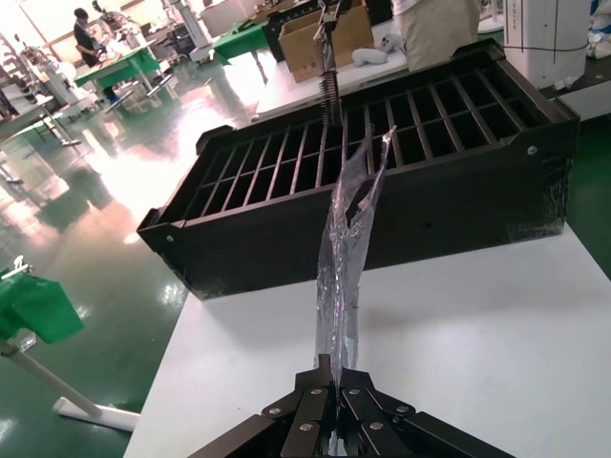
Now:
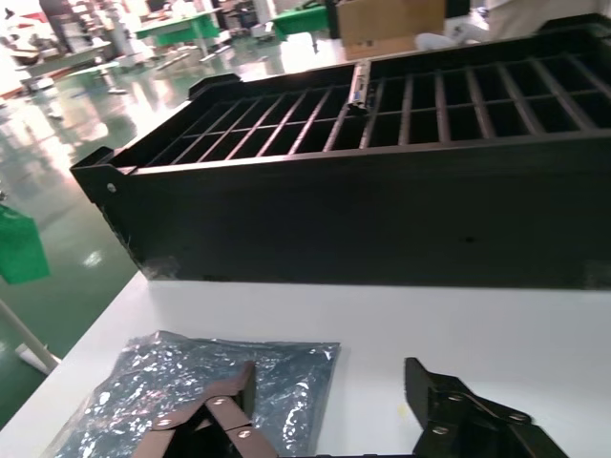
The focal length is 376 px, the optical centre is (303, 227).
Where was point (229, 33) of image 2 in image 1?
[168, 62]
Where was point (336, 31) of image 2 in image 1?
[280, 56]
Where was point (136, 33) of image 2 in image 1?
[76, 81]
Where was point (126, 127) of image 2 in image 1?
[91, 177]
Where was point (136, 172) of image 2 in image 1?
[187, 224]
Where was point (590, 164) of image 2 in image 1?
[489, 163]
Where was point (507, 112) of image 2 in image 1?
[438, 128]
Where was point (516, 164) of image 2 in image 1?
[447, 171]
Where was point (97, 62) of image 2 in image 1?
[41, 117]
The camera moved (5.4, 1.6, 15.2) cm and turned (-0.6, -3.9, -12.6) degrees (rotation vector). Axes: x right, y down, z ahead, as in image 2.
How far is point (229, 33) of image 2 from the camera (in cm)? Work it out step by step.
Match in image 1: (168, 62)
Lens distortion: small
With the camera's turn undone = (168, 62) rotated by (0.6, 3.9, 12.6) degrees = (234, 38)
Parallax in x = 234 − 229 = 5 px, too small to triangulate
Depth ≈ 666.1 cm
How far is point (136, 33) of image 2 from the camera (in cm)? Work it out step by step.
Match in image 1: (76, 81)
Lens distortion: small
With the camera's turn undone = (76, 81) rotated by (0.6, 3.9, 12.6) degrees = (144, 40)
Parallax in x = 144 − 136 = 8 px, too small to triangulate
Depth ≈ 577.8 cm
